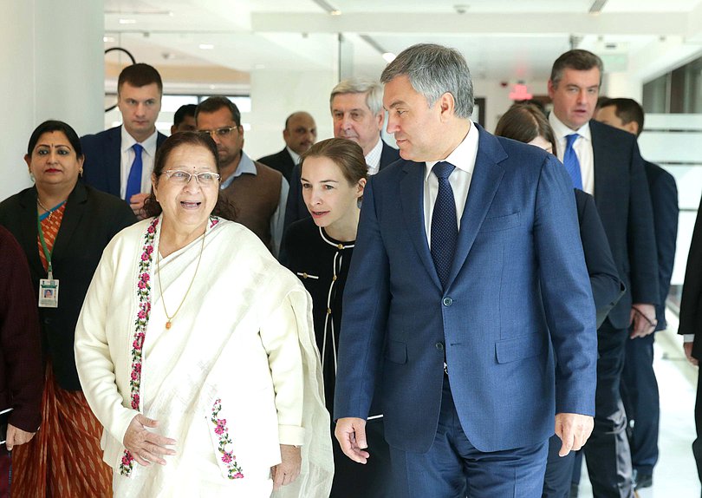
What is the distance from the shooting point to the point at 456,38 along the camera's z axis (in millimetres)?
8164

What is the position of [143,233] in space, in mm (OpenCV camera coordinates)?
(-603, -44, 2750)

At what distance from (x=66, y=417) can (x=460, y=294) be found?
6.51ft

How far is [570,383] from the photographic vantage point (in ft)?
7.83

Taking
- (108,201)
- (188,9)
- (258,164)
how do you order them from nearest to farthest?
(108,201) < (258,164) < (188,9)

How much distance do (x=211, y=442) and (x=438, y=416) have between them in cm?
63

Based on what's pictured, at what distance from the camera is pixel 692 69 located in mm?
8320

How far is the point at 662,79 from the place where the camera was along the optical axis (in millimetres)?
8484

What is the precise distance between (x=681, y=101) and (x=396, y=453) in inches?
269

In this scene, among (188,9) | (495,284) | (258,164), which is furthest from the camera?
(188,9)

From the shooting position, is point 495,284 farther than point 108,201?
No

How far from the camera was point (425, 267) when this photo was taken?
246 cm

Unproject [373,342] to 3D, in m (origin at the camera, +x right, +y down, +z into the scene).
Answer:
(0.06, 0.25, 2.59)

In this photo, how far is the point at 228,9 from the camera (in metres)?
7.59

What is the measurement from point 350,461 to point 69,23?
3.03 metres

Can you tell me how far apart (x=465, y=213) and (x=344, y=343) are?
0.51 metres

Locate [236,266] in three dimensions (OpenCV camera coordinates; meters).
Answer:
(-0.32, 0.05, 2.66)

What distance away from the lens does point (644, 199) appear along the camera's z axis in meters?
4.10

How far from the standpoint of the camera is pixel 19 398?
309 centimetres

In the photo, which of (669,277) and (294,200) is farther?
(669,277)

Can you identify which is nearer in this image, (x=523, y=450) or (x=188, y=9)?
(x=523, y=450)

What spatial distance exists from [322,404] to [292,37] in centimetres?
565

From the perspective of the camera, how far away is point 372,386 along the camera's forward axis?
260 centimetres
